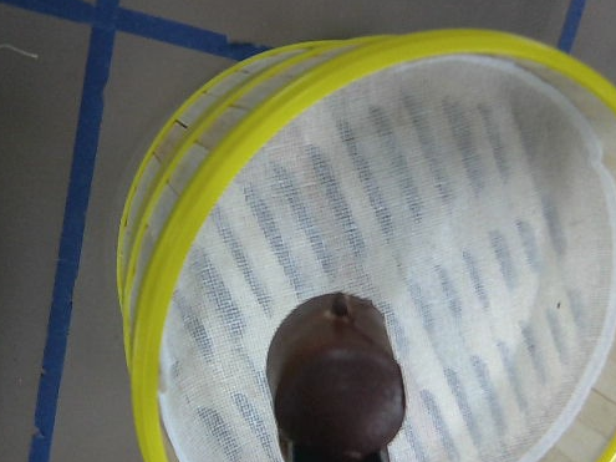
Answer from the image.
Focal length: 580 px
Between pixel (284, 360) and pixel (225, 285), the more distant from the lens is pixel (225, 285).
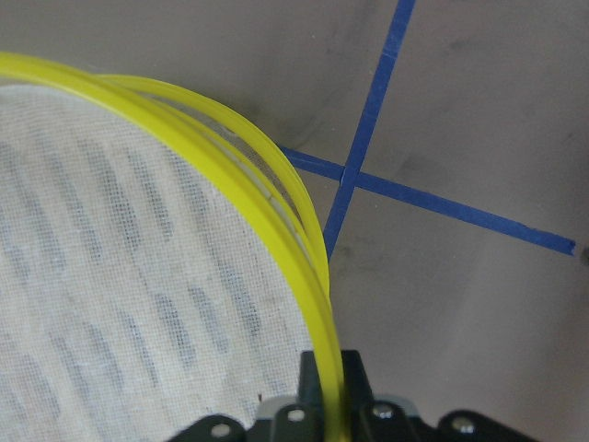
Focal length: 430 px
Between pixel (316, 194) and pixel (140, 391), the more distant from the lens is pixel (316, 194).
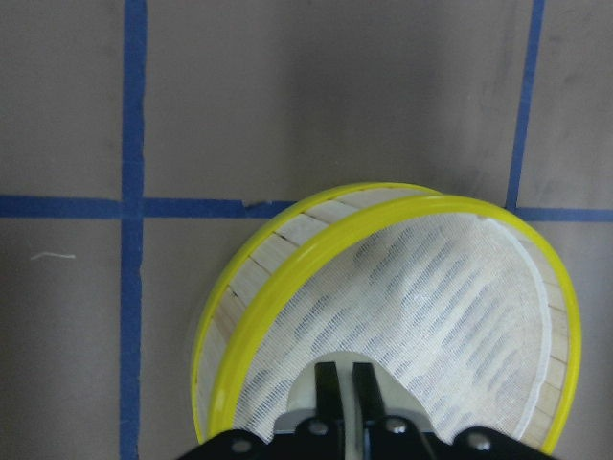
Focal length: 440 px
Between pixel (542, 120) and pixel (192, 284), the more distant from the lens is pixel (542, 120).
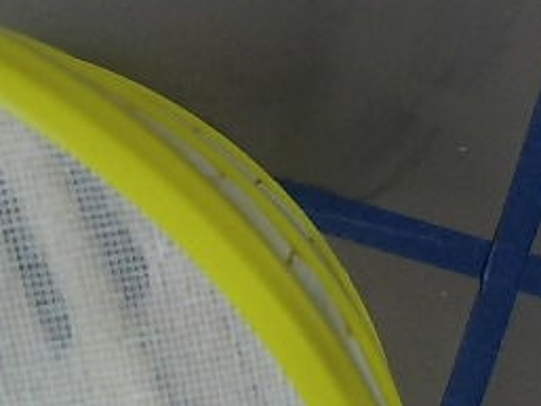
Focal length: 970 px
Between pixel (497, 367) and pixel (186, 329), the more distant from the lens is pixel (497, 367).
